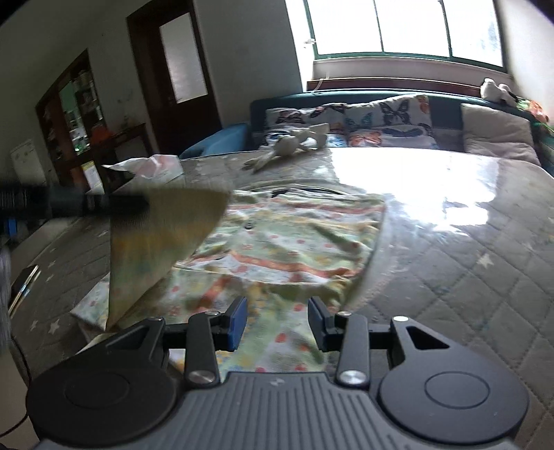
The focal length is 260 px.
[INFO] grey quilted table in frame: Yes.
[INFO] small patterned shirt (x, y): (294, 249)
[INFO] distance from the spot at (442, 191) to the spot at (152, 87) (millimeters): 2833
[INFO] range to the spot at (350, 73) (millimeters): 1914
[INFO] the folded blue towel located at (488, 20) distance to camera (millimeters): Not found.
